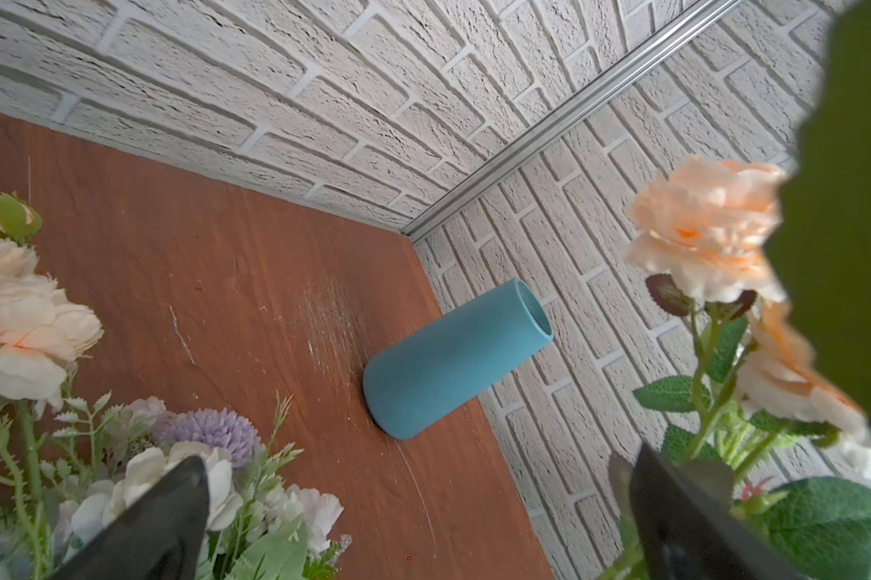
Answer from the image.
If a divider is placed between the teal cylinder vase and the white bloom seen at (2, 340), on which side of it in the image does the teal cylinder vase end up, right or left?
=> right
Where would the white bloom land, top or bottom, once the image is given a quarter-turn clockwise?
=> top
